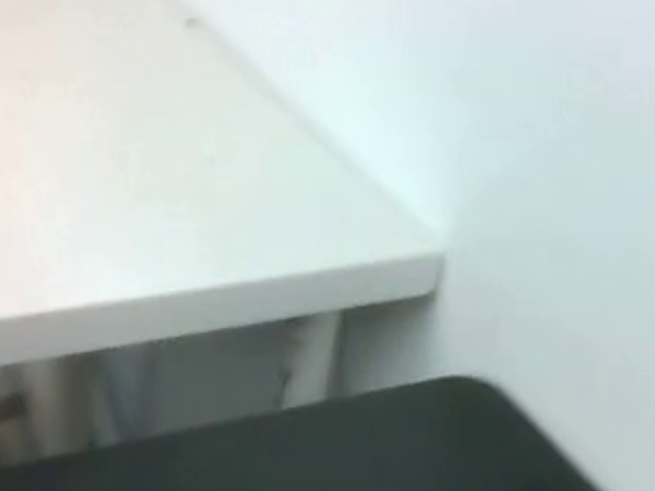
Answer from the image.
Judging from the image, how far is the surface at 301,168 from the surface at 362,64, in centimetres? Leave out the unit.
8.4
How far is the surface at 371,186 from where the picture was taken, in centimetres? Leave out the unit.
89.0
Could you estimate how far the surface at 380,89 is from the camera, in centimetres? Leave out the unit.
85.4
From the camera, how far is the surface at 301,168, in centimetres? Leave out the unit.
90.3
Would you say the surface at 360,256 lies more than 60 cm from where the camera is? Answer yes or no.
Yes.
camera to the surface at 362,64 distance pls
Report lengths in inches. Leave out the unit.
34.1
